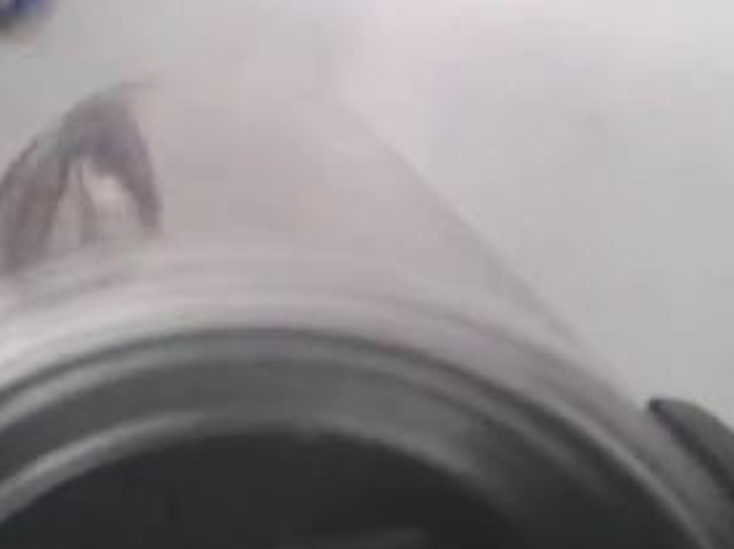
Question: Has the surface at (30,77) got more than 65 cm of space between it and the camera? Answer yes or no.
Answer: No

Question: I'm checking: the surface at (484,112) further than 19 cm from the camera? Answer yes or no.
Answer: Yes

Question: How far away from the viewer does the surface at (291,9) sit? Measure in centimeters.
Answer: Roughly 35.0 cm

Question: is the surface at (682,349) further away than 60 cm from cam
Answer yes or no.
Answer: No

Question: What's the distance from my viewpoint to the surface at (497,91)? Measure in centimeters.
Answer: Roughly 35.5 cm

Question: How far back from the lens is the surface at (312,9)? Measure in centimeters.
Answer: Roughly 35.0 cm

